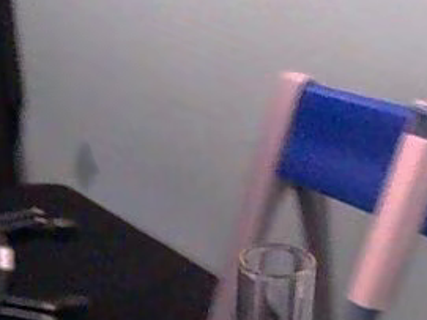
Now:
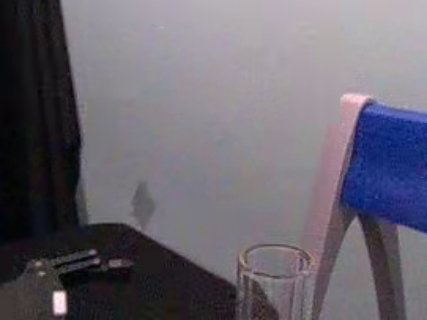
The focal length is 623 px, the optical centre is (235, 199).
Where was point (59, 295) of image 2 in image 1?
[4, 251]
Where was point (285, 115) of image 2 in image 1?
[230, 87]
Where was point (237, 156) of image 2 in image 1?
[181, 124]
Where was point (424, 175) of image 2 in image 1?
[355, 153]
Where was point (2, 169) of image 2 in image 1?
out of view
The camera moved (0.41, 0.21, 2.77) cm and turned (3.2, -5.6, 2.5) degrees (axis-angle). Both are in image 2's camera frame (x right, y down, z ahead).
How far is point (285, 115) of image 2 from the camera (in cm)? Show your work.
In image 1: (230, 87)
Lens distortion: small
With the camera's turn undone = (230, 87) rotated by (-3.2, 5.6, -2.5) degrees = (287, 121)
Shift in y = 121 − 115 = 6 px, too small to triangulate
Depth ≈ 63.3 cm
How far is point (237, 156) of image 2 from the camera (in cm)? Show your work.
In image 1: (181, 124)
Lens distortion: small
With the camera's turn undone = (181, 124) rotated by (-3.2, 5.6, -2.5) degrees = (240, 160)
Shift in y = 160 − 156 = 4 px, too small to triangulate
Depth ≈ 71.3 cm
